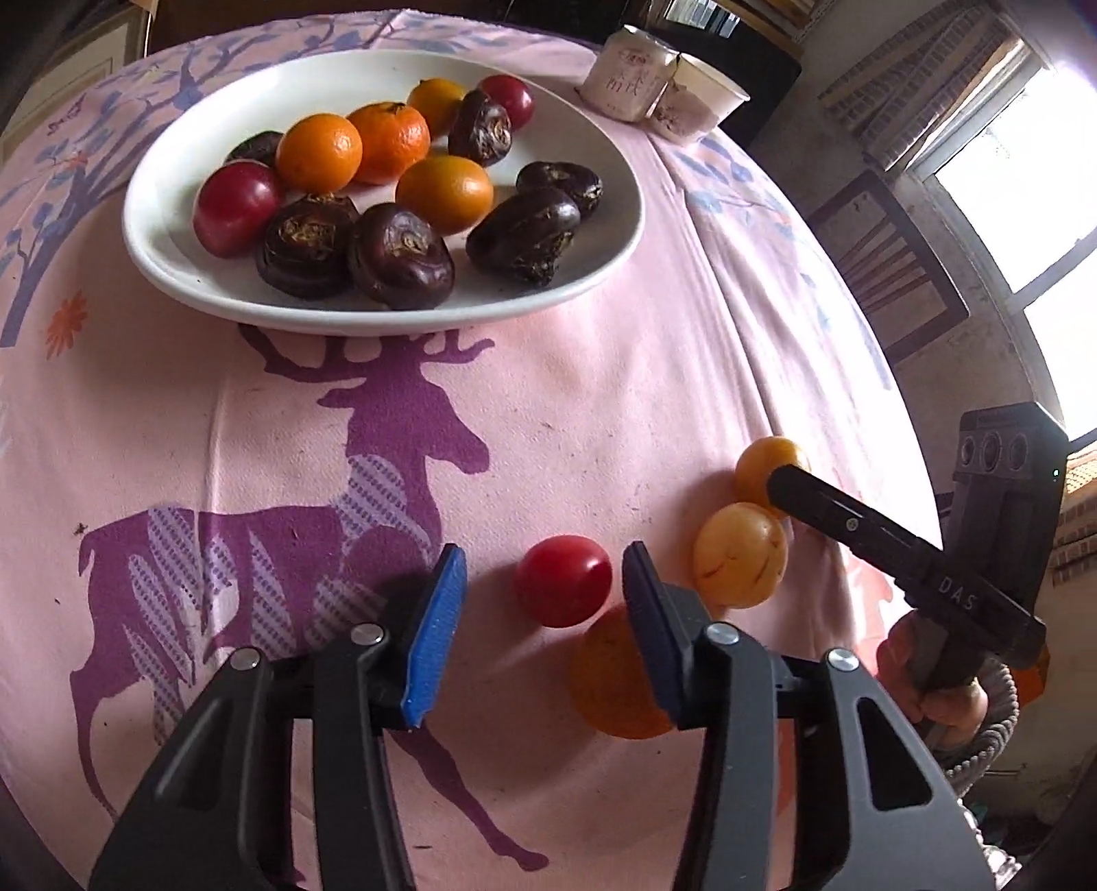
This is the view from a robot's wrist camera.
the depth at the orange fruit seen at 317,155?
109 millimeters
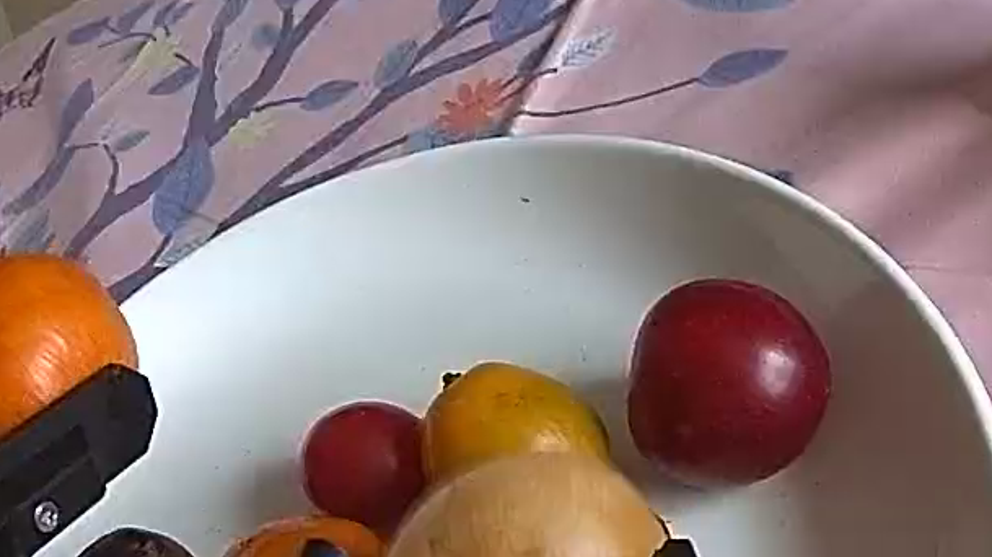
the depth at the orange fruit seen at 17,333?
168 millimeters
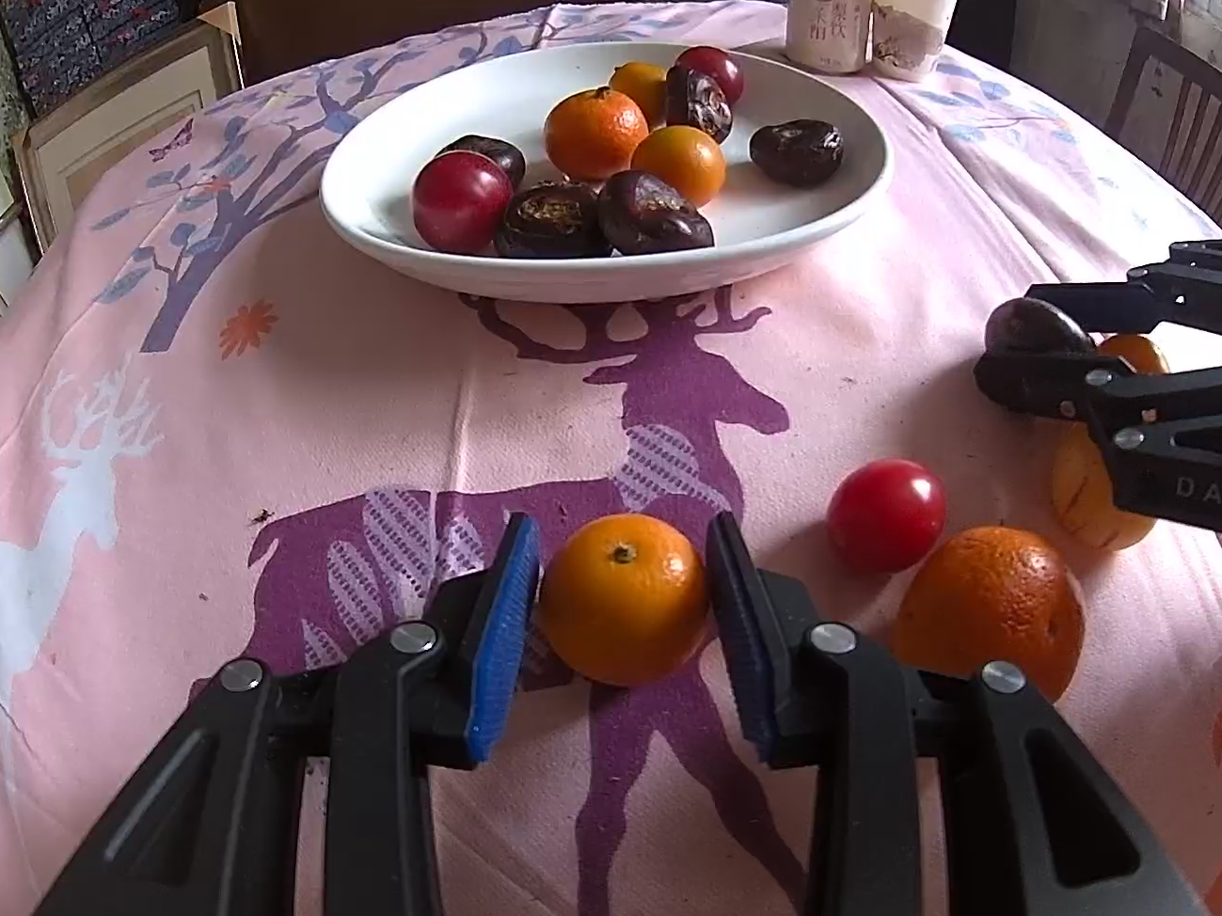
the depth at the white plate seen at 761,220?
222 millimeters
